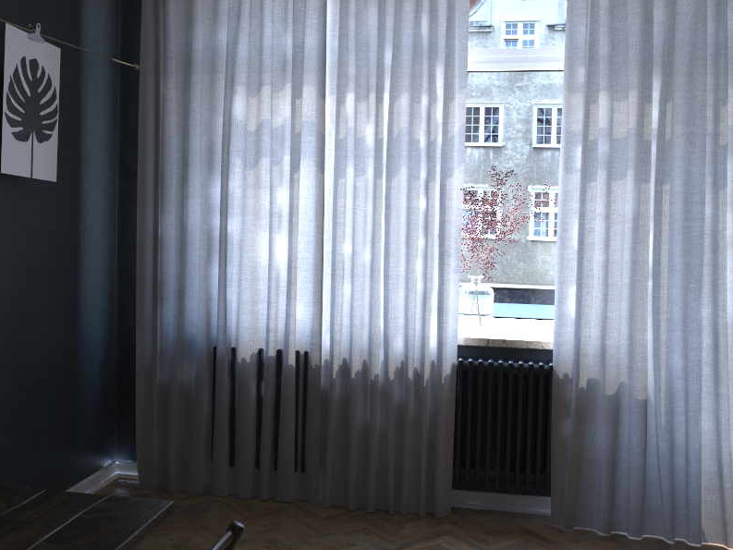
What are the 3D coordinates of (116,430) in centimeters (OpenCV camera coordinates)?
(-133, 82, 432)

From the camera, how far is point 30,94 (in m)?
3.22

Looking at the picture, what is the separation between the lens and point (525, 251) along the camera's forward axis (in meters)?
4.16

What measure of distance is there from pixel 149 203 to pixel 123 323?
68 cm

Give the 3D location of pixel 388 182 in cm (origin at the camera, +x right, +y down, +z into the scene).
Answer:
(10, -43, 381)

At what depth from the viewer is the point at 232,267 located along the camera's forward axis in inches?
159

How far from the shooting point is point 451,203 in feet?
12.4

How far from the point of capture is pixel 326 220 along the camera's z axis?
3.89m

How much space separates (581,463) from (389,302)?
1.14 metres

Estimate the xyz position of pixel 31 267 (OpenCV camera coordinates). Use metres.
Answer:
(-1.44, -0.03, 3.47)

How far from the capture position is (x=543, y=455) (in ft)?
13.1

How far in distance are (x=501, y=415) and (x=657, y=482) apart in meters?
0.73

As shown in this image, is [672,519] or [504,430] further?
[504,430]

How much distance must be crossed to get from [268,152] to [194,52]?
2.04 feet

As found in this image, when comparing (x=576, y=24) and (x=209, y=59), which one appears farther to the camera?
(x=209, y=59)

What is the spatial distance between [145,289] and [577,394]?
213 cm

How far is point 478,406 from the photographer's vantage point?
387 cm

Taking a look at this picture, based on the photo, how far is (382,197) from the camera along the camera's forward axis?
3.82m

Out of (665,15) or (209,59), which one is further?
(209,59)

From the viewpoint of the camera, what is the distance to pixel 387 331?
384 cm

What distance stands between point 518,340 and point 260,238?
1.33 metres
